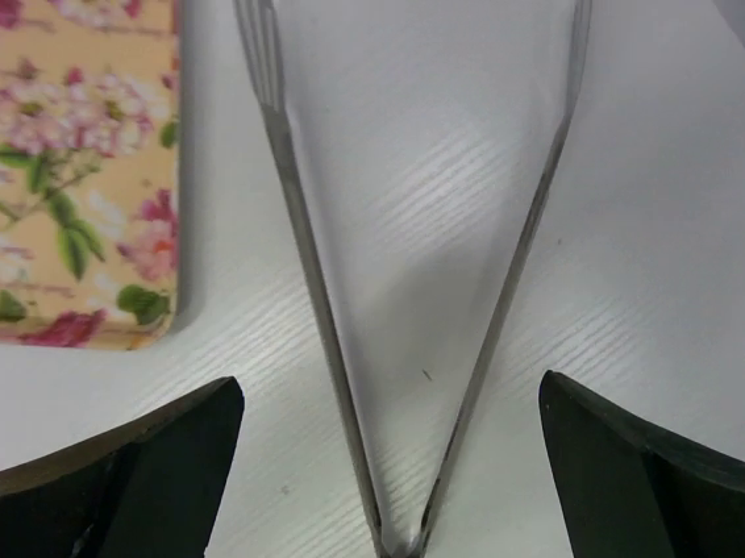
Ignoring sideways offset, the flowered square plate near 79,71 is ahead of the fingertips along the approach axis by 6 inches.
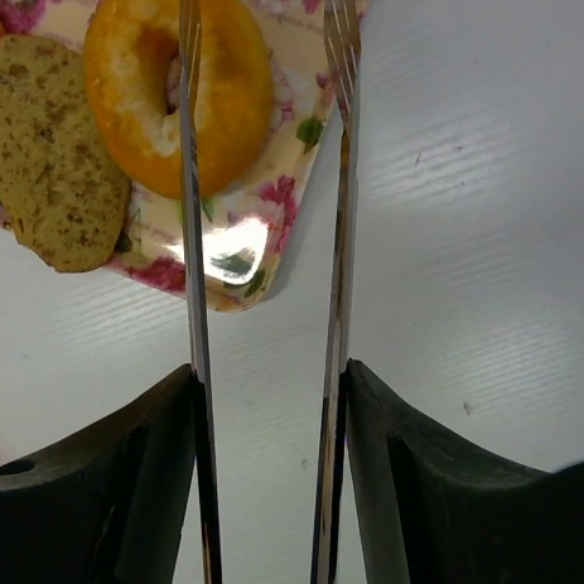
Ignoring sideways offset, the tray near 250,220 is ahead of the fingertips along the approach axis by 5 inches.
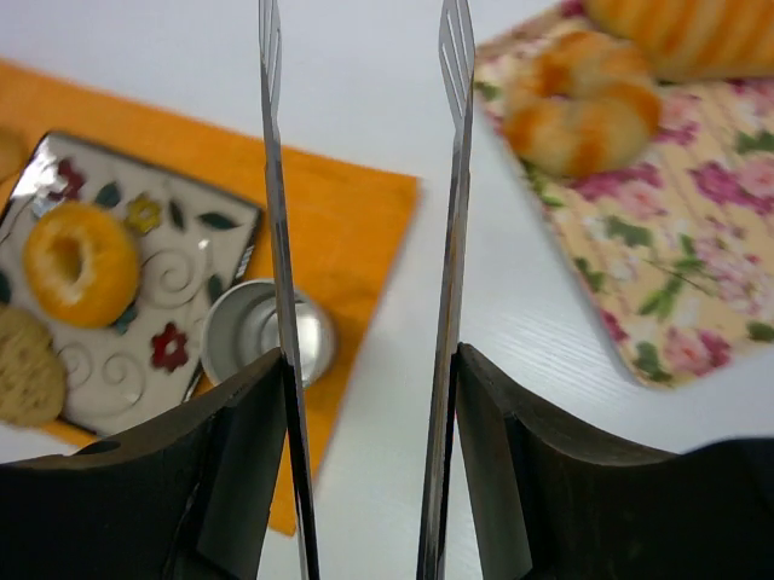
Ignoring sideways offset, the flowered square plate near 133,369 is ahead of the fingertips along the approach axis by 4 inches.
